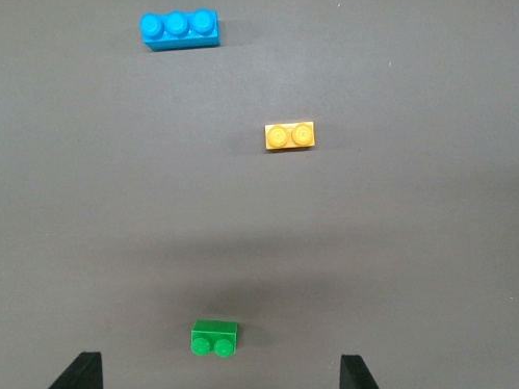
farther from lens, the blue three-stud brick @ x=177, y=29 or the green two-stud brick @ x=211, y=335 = the green two-stud brick
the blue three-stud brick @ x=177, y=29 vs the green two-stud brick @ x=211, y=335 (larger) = the blue three-stud brick
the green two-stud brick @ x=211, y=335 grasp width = 0.043 m
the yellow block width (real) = 0.033 m
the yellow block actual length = 0.062 m
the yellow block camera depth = 0.514 m
